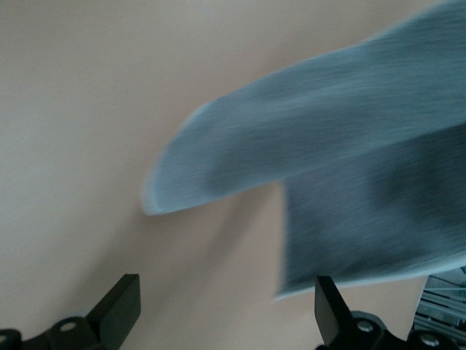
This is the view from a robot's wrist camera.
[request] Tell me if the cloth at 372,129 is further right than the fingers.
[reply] Yes
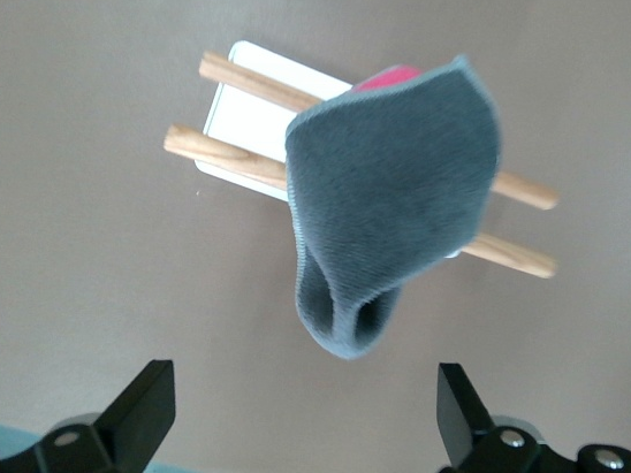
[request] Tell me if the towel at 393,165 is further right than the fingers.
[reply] Yes
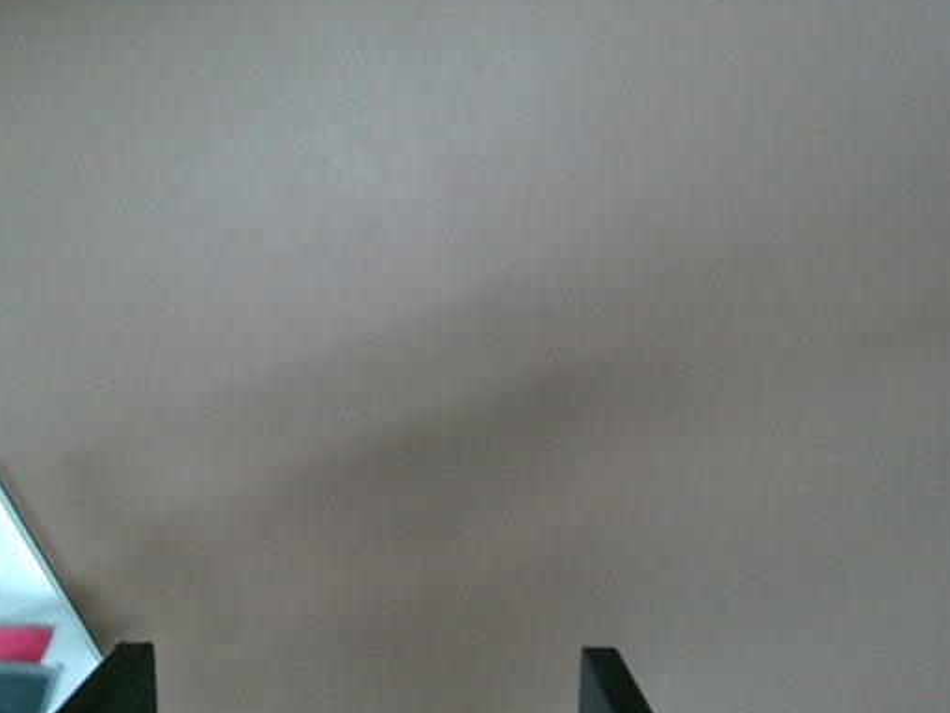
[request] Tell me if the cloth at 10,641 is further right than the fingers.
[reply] No
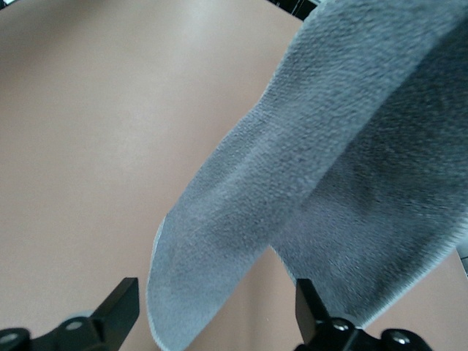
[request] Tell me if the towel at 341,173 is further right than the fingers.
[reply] Yes
